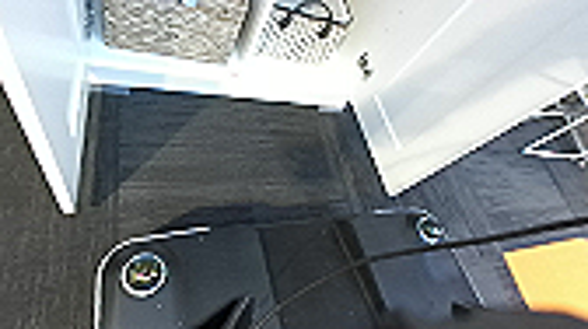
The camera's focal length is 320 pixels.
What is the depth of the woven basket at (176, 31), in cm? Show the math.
Physical size ≈ 30.3 cm
Edges: (106, 31), (236, 31)
Size in pixels = 236 - 106 = 130 px
Depth = focal length * physical size / size in pixels = 320 * 30.3 / 130 = 74.6 cm
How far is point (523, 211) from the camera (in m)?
1.324
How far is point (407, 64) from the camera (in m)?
0.892
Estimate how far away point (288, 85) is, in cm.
99.4
